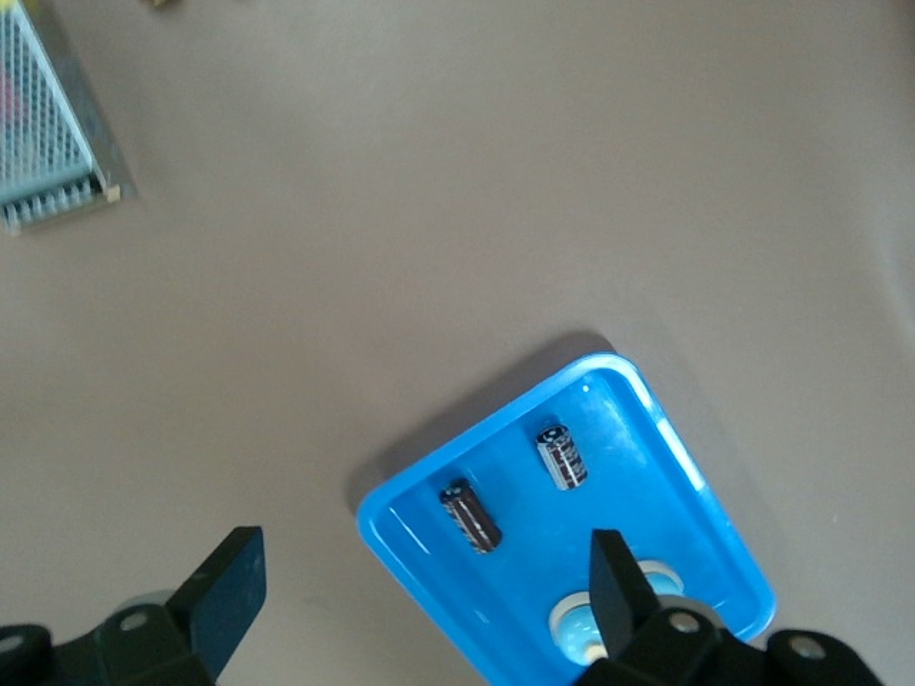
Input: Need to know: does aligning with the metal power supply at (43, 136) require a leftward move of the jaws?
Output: yes
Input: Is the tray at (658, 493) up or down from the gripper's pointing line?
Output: down
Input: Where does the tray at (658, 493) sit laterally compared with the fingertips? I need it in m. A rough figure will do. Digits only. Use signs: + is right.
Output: +0.19
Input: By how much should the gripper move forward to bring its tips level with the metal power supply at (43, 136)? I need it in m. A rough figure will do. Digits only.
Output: 0.21
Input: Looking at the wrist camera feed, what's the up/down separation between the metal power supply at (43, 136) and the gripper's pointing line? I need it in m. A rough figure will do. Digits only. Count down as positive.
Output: -0.18
